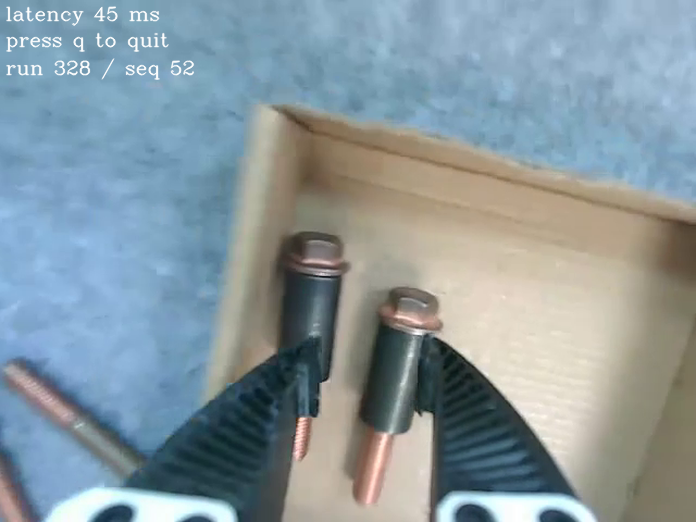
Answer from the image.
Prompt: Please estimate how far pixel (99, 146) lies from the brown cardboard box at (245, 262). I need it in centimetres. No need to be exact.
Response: 8 cm.

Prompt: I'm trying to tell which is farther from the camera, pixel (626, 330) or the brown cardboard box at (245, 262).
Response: Pixel (626, 330).

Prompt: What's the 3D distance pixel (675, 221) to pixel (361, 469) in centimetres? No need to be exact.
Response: 13 cm.

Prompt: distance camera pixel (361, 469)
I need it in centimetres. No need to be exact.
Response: 17 cm.

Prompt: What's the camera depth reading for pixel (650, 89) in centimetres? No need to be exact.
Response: 15 cm.

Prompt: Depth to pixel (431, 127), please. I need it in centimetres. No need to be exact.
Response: 15 cm.

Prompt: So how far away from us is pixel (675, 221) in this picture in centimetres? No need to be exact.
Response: 16 cm.

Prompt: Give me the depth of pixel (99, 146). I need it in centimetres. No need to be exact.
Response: 15 cm.

